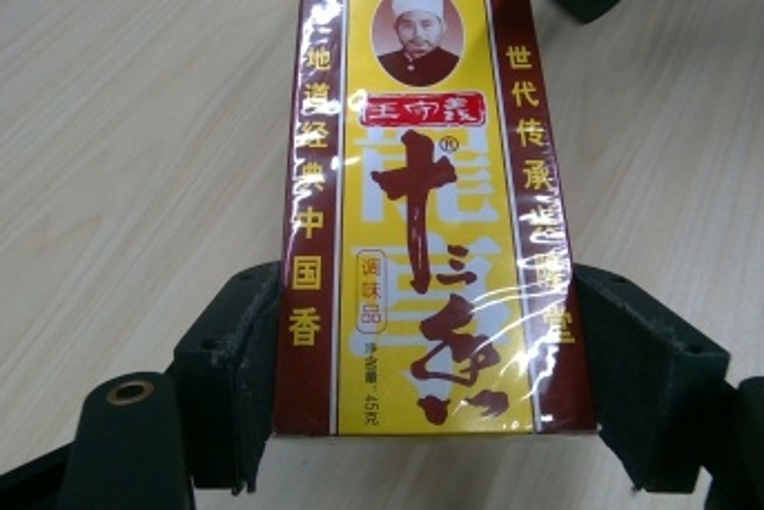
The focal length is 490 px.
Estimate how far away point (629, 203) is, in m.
0.17
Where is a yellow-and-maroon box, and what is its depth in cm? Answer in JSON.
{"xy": [431, 344], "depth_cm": 8.0}
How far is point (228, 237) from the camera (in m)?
0.18
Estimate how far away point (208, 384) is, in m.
0.07
